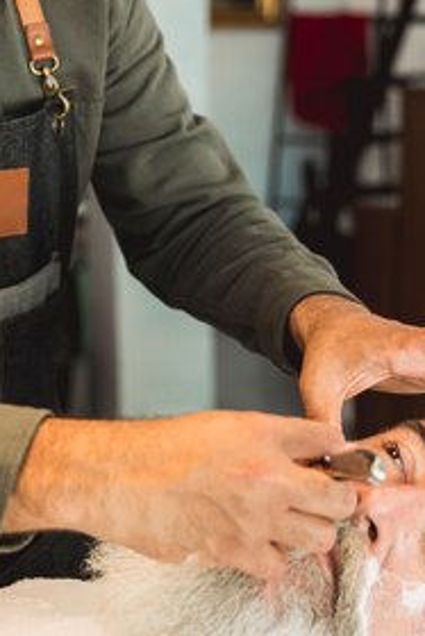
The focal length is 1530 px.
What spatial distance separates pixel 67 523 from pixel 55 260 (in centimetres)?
87

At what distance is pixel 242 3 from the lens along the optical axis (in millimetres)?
9193

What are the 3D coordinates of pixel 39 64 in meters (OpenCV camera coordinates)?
(-0.22, -0.32, 1.88)

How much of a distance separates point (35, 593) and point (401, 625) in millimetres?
489

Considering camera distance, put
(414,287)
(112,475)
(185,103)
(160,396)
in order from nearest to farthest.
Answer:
(112,475), (185,103), (160,396), (414,287)

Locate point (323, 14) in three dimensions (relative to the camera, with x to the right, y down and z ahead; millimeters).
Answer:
(678, -1839, 9184)

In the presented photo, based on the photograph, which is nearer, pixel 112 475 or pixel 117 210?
pixel 112 475

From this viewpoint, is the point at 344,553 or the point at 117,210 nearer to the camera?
the point at 344,553

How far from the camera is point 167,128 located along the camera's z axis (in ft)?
6.77

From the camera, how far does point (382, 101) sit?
25.6 ft

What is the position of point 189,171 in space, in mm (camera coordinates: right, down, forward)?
(-30, -197, 2051)

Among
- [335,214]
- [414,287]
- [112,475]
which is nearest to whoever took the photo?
[112,475]

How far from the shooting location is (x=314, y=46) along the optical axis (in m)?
9.08

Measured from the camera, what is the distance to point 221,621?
5.43 feet

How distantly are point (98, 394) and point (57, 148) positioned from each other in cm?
314

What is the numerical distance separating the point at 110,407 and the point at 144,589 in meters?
3.20

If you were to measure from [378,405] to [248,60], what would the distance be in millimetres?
4131

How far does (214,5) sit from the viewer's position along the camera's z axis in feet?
29.9

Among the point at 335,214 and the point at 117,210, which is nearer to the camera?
the point at 117,210

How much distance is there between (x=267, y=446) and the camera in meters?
1.15

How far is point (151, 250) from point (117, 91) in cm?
22

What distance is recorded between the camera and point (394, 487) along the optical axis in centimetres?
173

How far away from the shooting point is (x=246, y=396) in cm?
686
